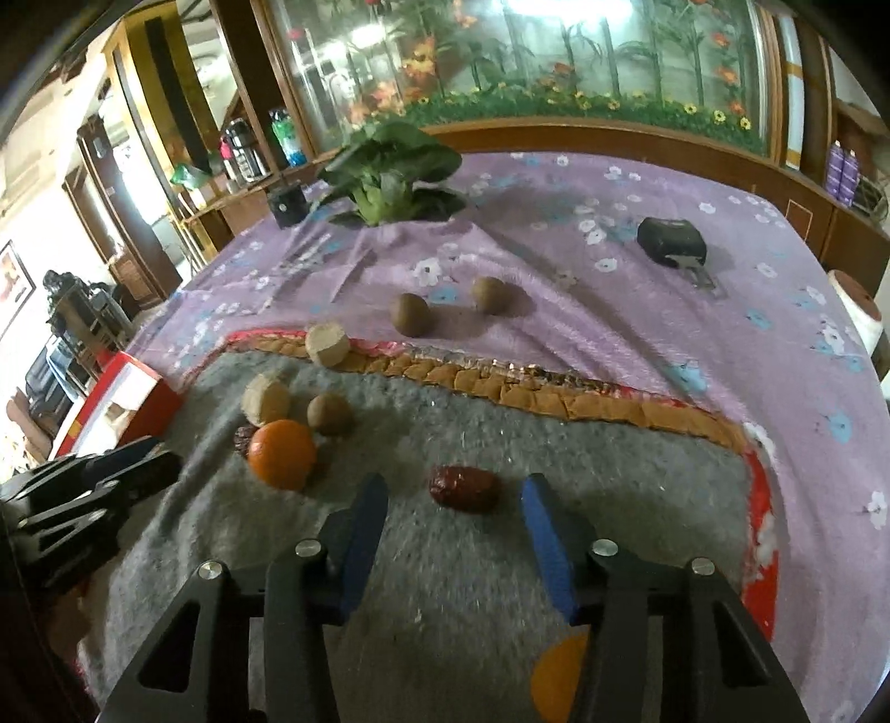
Of the brown fruit seen at 329,415 and the small orange seen at 282,447, the smaller one in real life is the brown fruit.
To reach the small orange seen at 282,447, the dark brown wrinkled date seen at 459,488 would have to move horizontally in the image, toward the left.
From the brown fruit seen at 329,415, the spot where the small orange seen at 282,447 is lies, in the camera's frame, 1.6 cm left, 1.4 cm down and 1.9 cm back.
